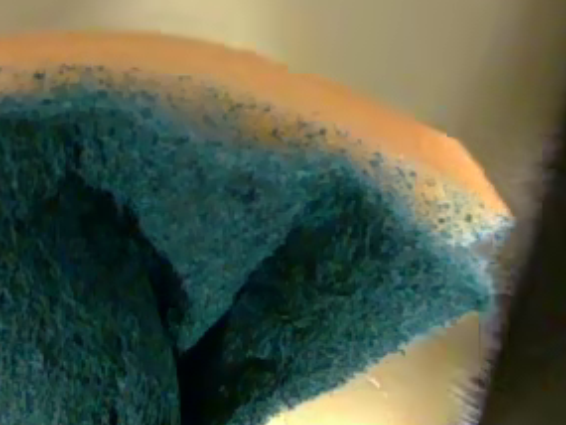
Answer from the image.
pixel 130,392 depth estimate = 7.7 centimetres.
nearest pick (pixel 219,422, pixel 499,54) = Pixel 219,422.
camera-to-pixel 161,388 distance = 7.8 centimetres.
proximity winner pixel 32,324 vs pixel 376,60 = Pixel 32,324.
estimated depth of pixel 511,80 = 15.7 centimetres.
